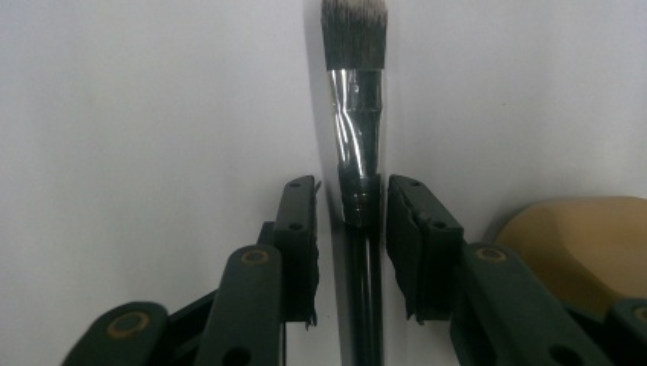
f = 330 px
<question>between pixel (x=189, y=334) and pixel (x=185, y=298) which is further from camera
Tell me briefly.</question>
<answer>pixel (x=185, y=298)</answer>
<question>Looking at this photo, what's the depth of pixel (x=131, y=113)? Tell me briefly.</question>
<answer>Its depth is about 102 millimeters.</answer>
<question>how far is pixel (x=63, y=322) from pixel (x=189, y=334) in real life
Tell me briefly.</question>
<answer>Around 91 millimeters, point to point.</answer>
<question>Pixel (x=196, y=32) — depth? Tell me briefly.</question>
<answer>The camera is 98 millimeters from pixel (x=196, y=32).</answer>
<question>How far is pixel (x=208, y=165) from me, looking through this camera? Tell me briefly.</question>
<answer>Roughly 108 millimeters from the viewpoint.</answer>
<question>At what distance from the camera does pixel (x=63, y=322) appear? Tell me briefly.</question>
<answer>118 millimeters from the camera.</answer>
